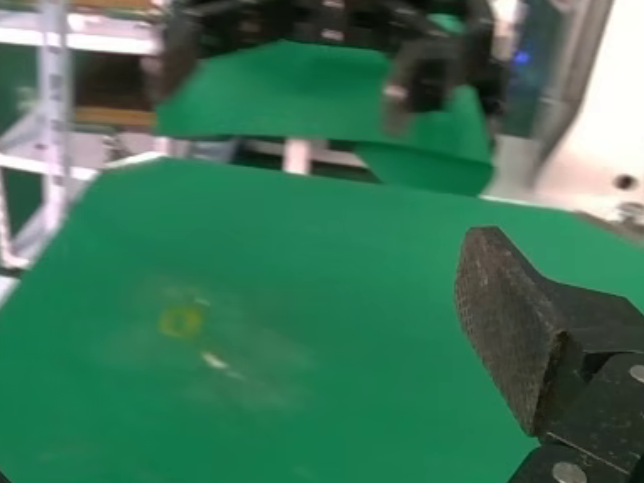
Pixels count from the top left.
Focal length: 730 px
Q1. What's the range from the camera to the spot at pixel (x=285, y=187)?
A1. approximately 83.3cm

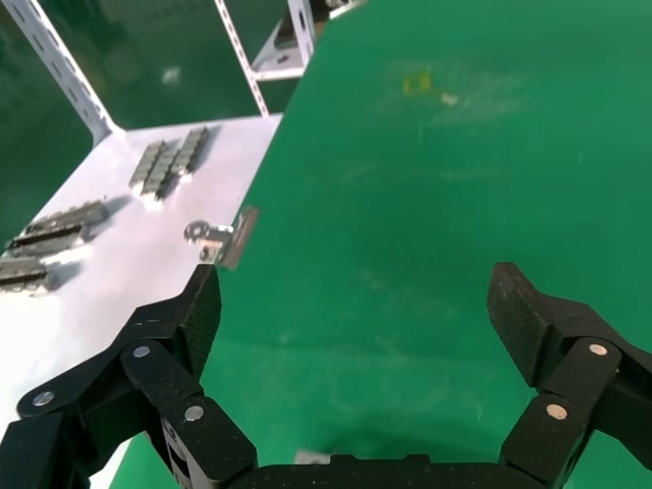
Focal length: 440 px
Q2. What's the range from the camera to the spot at pixel (x=132, y=195)?
A2. approximately 72.0cm

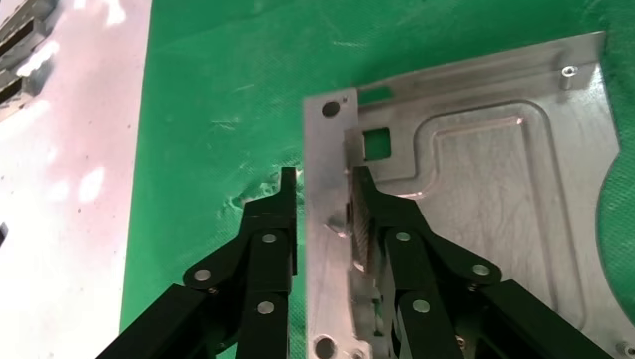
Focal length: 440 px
Q3. What's the range from the camera to the spot at pixel (x=99, y=184)?
A3. approximately 45.6cm

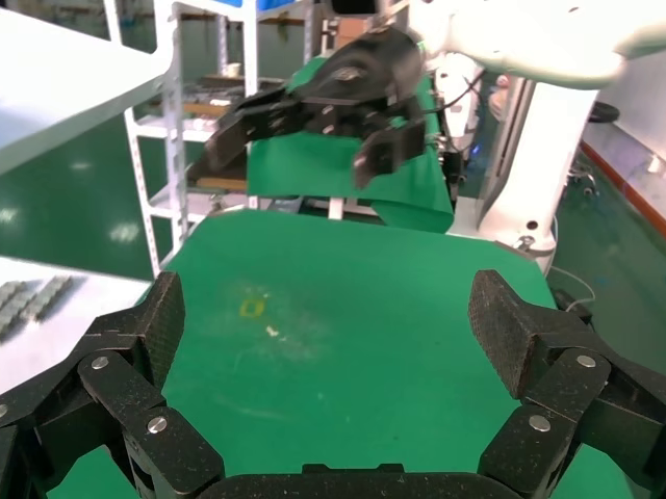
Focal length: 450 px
Q4. What's the range from the camera to the spot at pixel (x=658, y=217)?
A4. approximately 296.9cm

